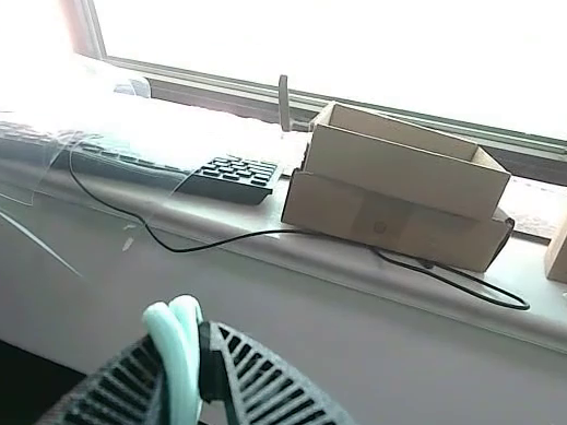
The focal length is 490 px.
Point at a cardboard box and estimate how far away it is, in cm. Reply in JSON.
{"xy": [412, 163], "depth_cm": 39.9}
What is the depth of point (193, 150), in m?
0.57
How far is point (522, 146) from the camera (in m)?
0.82
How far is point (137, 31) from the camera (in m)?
1.03
